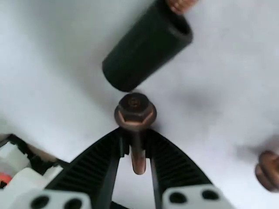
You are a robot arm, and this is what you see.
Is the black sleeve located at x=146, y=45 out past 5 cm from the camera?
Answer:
Yes
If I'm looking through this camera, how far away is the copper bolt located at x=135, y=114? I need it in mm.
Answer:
98 mm
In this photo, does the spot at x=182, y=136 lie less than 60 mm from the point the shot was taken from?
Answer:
No
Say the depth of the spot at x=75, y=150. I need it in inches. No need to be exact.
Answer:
7 in
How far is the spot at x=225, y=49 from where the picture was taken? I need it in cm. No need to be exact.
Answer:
7 cm
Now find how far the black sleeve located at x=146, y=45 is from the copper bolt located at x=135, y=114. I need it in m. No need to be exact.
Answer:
0.04 m
